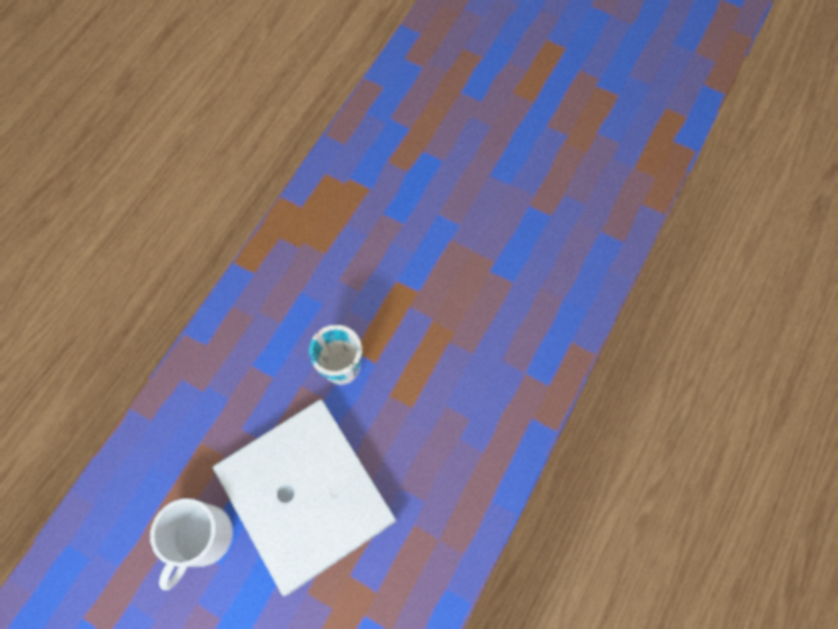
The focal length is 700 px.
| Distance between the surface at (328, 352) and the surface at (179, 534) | 34.6 cm |
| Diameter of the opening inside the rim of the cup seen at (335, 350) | 6.6 cm |
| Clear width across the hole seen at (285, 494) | 2.7 cm |
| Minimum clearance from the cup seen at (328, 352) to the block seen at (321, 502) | 3.3 cm |
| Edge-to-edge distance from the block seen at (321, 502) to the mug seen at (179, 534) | 2.2 cm |
